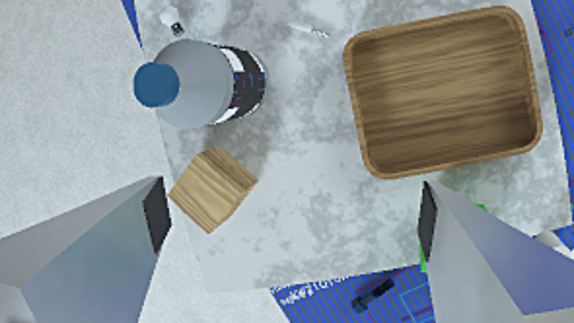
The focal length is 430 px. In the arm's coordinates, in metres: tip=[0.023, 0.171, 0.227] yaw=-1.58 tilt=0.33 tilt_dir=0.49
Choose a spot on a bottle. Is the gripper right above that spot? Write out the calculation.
Bottle: at (201, 84)
Going straight down, the gripper lands at: (366, 118)
Gap right in the picture ≈ -0.106 m
Gap up in the picture ≈ 0.032 m
Picture right, in the arm's axes = (cos(yaw), sin(yaw)) = (cos(-1.58), sin(-1.58)) = (-0.009, -1.000)
Picture up, in the arm's axes = (-sin(yaw), cos(yaw)) = (1.000, -0.009)
Move = gap right × picture right + gap up × picture up = -0.106 × (-0.009, -1.000) + 0.032 × (1.000, -0.009) = (0.033, 0.106) m
Goal = tip + move = (0.023, 0.171) + (0.033, 0.106) = (0.056, 0.277) m
Length of the move = √(0.033² + 0.106²) = 0.111 m
Lined up (within 0.02 m)? 0.111 ≥ 0.02, so no
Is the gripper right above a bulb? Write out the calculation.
Bulb: at (172, 20)
Going straight down, the gripper lands at: (366, 118)
Gap right in the picture ≈ -0.197 m
Gap up in the picture ≈ 0.095 m
Picture right, in the arm's axes = (cos(yaw), sin(yaw)) = (cos(-1.58), sin(-1.58)) = (-0.009, -1.000)
Picture up, in the arm's axes = (-sin(yaw), cos(yaw)) = (1.000, -0.009)
Move = gap right × picture right + gap up × picture up = -0.197 × (-0.009, -1.000) + 0.095 × (1.000, -0.009) = (0.097, 0.196) m
Goal = tip + move = (0.023, 0.171) + (0.097, 0.196) = (0.120, 0.367) m
Length of the move = √(0.097² + 0.196²) = 0.219 m
Lined up (within 0.02 m)? 0.219 ≥ 0.02, so no
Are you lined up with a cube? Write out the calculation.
Cube: at (213, 187)
Going straight down, the gripper lands at: (366, 118)
Gap right in the picture ≈ -0.132 m
Gap up in the picture ≈ -0.063 m
Picture right, in the arm's axes = (cos(yaw), sin(yaw)) = (cos(-1.58), sin(-1.58)) = (-0.009, -1.000)
Picture up, in the arm's axes = (-sin(yaw), cos(yaw)) = (1.000, -0.009)
Move = gap right × picture right + gap up × picture up = -0.132 × (-0.009, -1.000) + (-0.063) × (1.000, -0.009) = (-0.062, 0.133) m
Goal = tip + move = (0.023, 0.171) + (-0.062, 0.133) = (-0.039, 0.304) m
Length of the move = √((-0.062)² + 0.133²) = 0.147 m
Lined up (within 0.02 m)? 0.147 ≥ 0.02, so no
